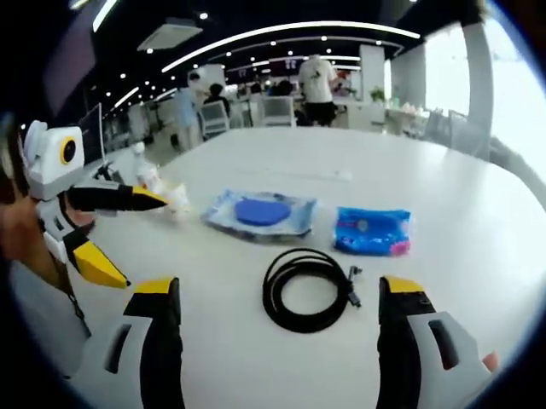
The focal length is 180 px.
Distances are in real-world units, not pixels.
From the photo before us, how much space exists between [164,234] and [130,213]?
0.675 feet

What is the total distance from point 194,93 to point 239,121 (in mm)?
1123

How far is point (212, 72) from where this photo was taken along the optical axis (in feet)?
12.567

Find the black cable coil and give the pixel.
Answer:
(307,289)

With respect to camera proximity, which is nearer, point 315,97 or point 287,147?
point 287,147

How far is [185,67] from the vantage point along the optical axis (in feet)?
12.331

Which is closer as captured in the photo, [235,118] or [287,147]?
[287,147]

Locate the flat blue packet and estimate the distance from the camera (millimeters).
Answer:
(261, 211), 334 millimeters

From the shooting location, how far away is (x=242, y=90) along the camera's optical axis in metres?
3.106

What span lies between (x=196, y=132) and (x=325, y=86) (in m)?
2.215

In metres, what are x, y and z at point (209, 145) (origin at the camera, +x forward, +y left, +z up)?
(0.854, 0.345, 0.286)

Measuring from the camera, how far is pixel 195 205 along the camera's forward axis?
39.5 centimetres

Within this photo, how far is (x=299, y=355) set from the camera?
0.138 m

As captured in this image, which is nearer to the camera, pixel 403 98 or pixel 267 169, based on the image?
pixel 267 169

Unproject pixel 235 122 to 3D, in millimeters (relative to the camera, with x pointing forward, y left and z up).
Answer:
(3245, 817, 1543)

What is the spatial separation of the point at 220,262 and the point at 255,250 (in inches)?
2.29

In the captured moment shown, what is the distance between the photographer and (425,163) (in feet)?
1.611

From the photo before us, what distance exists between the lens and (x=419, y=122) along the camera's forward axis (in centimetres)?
202.9

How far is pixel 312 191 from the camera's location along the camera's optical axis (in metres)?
0.398
